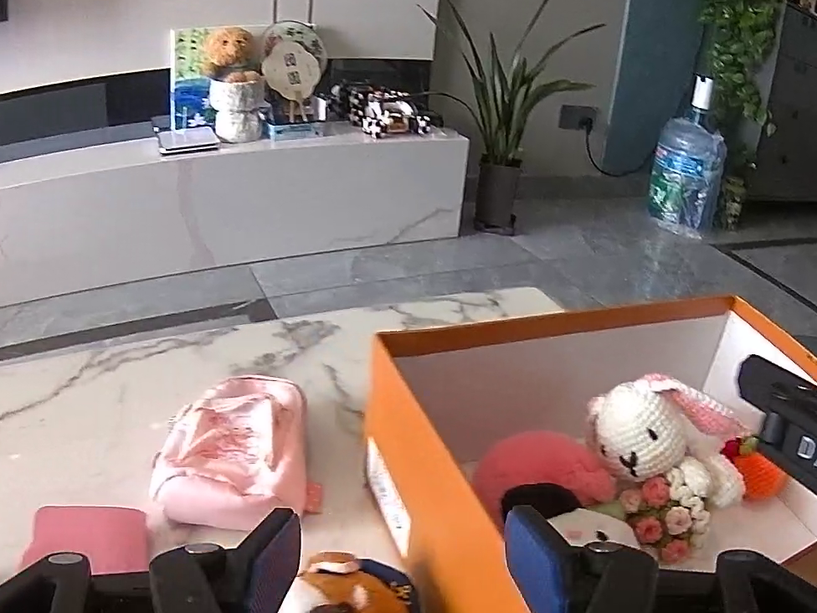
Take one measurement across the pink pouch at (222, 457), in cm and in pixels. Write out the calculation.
Physical size ≈ 9.8 cm
Edges: (152, 470), (307, 443)
Apparent size = √((307 - 152)² + (470 - 443)²) = 157 px
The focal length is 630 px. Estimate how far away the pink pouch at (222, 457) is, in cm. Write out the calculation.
Depth = focal length · physical size / apparent size = 630 · 9.8 / 157 = 39.3 cm
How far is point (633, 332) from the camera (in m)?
0.41
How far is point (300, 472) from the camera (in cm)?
37.1
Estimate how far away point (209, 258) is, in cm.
153.9
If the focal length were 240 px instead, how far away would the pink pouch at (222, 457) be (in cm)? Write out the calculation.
Depth = focal length · physical size / apparent size = 240 · 9.8 / 157 = 15.0 cm
